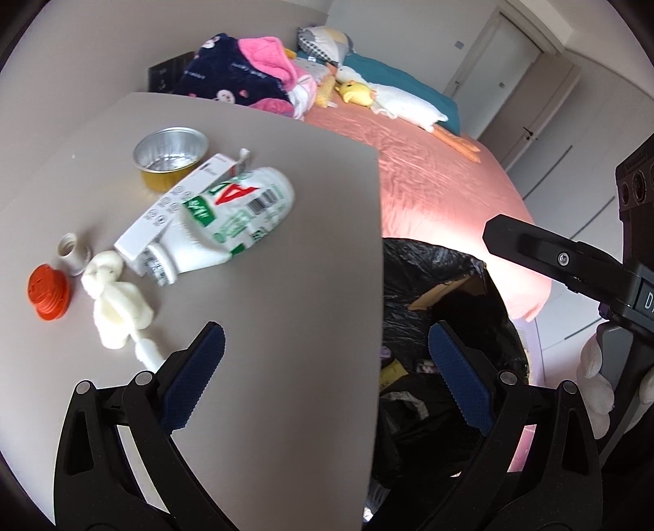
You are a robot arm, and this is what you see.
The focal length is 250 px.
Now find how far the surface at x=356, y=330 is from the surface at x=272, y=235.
4.5 in

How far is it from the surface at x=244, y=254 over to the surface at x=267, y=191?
2.2 in

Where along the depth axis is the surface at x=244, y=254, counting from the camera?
8.2 in

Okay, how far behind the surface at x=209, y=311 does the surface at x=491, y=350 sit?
9.9 in

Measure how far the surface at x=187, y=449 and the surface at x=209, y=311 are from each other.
4.2 in

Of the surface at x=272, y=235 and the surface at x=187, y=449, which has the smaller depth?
The surface at x=187, y=449

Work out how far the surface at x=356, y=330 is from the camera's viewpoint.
8.1 in

